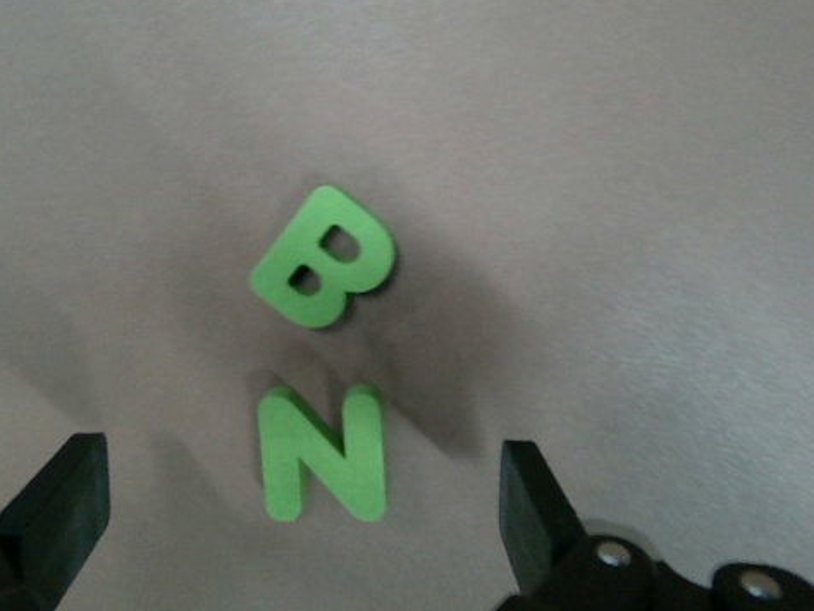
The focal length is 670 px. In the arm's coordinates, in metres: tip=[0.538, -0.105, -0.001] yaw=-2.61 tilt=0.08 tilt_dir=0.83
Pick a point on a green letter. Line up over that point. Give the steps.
Green letter: pixel (298, 443)
Spot straight below the gripper: (306, 471)
Offset right in the picture ≈ -0.001 m
Offset up in the picture ≈ 0.010 m
Picture right, in the arm's axes = (cos(yaw), sin(yaw)) = (cos(-2.61), sin(-2.61)) = (-0.862, -0.507)
Picture up, in the arm's axes = (-sin(yaw), cos(yaw)) = (0.507, -0.862)
Move = offset right * picture right + offset up * picture up = -0.001 * (-0.862, -0.507) + 0.010 * (0.507, -0.862) = (0.006, -0.008) m
Target = tip + move = (0.538, -0.105) + (0.006, -0.008) = (0.544, -0.113) m
Length of the move = sqrt(0.006^2 + (-0.008)^2) = 0.010 m
Lined up before moving (within 0.02 m)? 0.010 < 0.02, so yes
